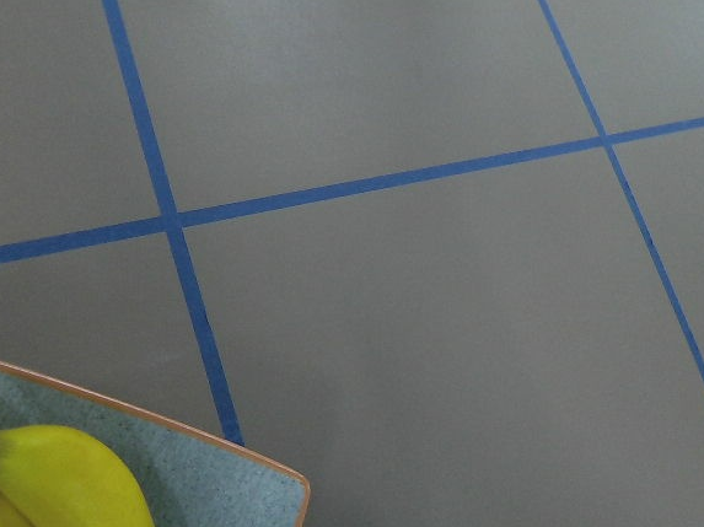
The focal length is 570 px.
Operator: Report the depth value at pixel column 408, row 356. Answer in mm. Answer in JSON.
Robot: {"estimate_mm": 394}
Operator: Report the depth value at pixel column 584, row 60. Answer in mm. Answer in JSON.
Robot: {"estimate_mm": 553}
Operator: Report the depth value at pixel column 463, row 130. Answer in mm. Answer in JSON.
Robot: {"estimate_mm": 469}
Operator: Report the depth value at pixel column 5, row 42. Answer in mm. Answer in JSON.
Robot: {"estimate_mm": 344}
